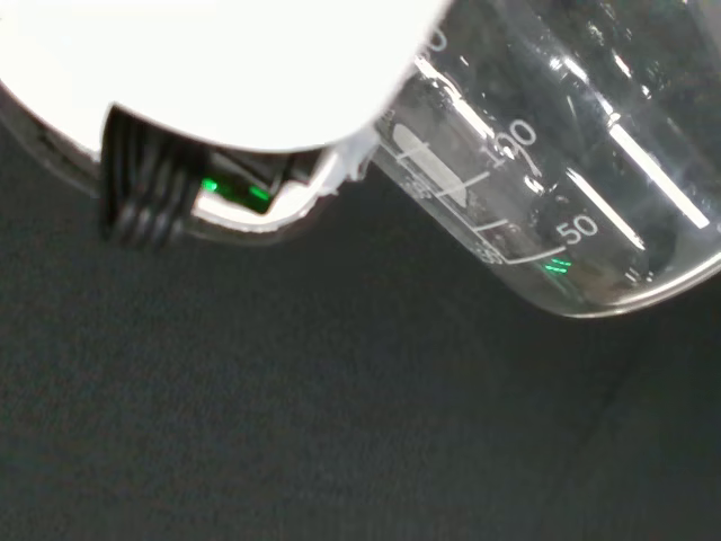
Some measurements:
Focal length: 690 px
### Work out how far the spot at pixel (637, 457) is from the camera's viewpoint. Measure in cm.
37.2 centimeters.

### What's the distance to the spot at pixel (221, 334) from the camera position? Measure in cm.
27.7 centimeters.

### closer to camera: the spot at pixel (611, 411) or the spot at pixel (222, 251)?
The spot at pixel (222, 251).

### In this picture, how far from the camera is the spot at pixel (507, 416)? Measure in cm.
33.6 centimeters.

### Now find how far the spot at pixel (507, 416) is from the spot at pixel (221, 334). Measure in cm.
14.7 centimeters.

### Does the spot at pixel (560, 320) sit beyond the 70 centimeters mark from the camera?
No.

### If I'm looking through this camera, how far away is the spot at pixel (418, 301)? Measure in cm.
30.6 centimeters.

